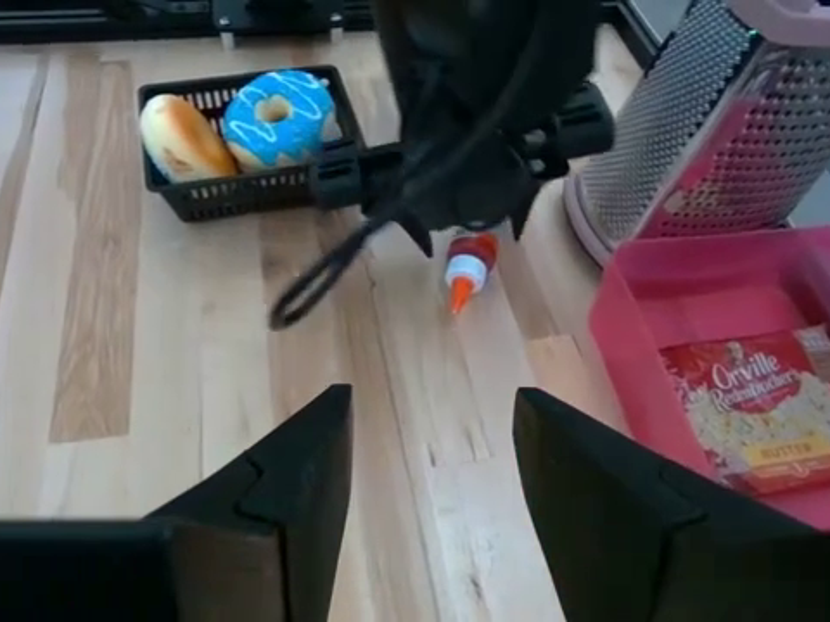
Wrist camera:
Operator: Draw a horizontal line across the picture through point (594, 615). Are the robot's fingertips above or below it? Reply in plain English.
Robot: The robot's fingertips appear above point (594, 615) in the picture.
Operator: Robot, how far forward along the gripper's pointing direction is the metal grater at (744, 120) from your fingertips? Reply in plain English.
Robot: The metal grater at (744, 120) lies ahead of the gripper tips, along the gripper axis, by 23.4 cm.
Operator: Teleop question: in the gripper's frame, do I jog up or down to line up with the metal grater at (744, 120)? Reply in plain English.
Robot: In the end effector's frame, pointing straight at the metal grater at (744, 120) requires the gripper to move up.
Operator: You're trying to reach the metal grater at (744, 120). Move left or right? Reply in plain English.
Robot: Relative to the end effector, the metal grater at (744, 120) falls on the right.
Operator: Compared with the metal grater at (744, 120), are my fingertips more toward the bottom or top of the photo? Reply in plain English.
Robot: The fingertips are closer to the bottom edge than the metal grater at (744, 120).
